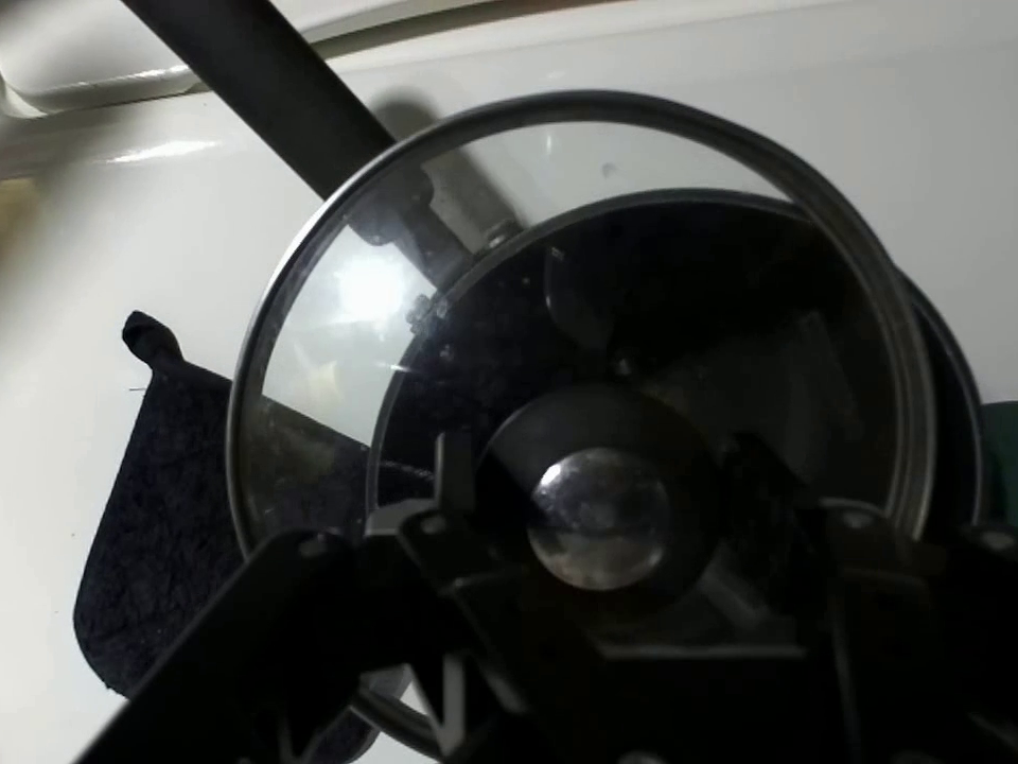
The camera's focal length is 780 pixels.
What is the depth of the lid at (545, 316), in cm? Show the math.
Physical span ≈ 17.3 cm
Edges: (254, 322), (910, 310)
Span in pixels = √((910 − 254)² + (322 − 310)²) = 656 px
Depth = focal length × physical span / span in pixels = 780 × 17.3 / 656 = 20.6 cm
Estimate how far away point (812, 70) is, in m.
0.32
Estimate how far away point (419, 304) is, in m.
0.21
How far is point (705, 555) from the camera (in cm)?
16.1
